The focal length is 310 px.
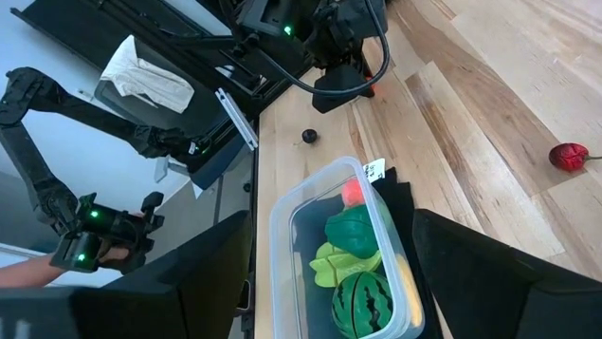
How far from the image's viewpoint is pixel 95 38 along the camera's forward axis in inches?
98.32

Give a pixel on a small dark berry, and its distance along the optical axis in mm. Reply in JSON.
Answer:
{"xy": [308, 136], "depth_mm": 498}

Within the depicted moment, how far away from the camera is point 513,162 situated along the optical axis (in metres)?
0.27

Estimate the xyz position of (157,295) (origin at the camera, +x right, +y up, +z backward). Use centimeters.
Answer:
(-2.4, -2.2, -5.3)

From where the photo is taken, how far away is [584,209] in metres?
0.22

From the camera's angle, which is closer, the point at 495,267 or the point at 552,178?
the point at 495,267

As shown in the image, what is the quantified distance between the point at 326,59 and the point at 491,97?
17.9 centimetres

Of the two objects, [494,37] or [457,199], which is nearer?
[457,199]

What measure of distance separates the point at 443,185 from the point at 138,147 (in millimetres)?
693

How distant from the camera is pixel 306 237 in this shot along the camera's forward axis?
1.163 feet

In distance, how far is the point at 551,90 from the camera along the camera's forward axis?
0.907 ft

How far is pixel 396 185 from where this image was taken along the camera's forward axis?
0.34 meters

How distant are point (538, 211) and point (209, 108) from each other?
1752 mm

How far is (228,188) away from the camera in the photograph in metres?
2.51

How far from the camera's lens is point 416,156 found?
1.150ft

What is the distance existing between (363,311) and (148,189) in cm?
336.1

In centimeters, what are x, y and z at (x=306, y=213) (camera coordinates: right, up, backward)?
(0.7, -5.0, -35.6)

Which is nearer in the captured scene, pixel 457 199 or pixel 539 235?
pixel 539 235
